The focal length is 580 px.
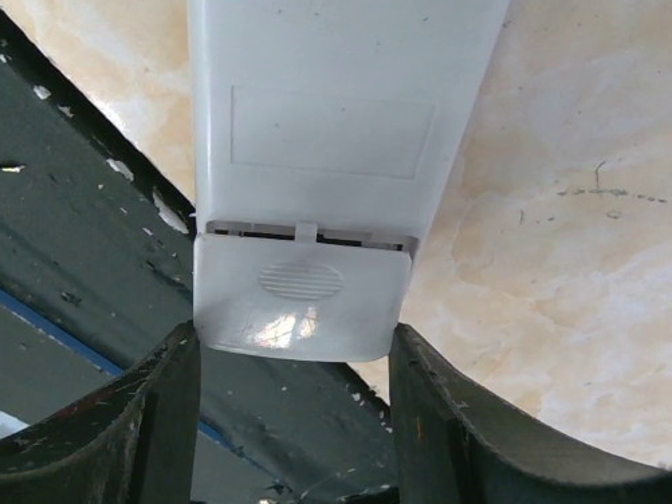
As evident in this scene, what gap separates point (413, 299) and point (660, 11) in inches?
3.80

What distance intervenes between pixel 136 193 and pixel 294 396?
104 millimetres

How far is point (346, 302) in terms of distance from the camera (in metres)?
0.137

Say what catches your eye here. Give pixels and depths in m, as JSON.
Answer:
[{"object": "ribbed battery cover", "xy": [302, 288], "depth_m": 0.135}, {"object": "remote control", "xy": [349, 75], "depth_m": 0.102}]

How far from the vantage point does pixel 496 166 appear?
5.57 inches

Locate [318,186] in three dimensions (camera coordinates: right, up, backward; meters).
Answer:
(-0.004, 0.013, -0.119)

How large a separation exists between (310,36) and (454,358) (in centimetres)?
13.5

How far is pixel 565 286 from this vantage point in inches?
6.86

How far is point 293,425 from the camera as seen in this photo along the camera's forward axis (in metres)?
0.229

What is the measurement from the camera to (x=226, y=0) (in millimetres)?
92

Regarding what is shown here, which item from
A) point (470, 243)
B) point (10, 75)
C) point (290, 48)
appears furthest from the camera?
point (470, 243)

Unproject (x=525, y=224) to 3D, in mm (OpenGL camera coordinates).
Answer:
(50, 7, -156)

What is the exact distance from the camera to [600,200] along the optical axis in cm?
15.1

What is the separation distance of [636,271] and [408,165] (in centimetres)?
9.3

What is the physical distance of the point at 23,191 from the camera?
0.141 metres

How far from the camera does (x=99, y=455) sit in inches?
2.66

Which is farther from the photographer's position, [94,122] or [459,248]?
[459,248]

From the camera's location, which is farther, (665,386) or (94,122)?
(665,386)
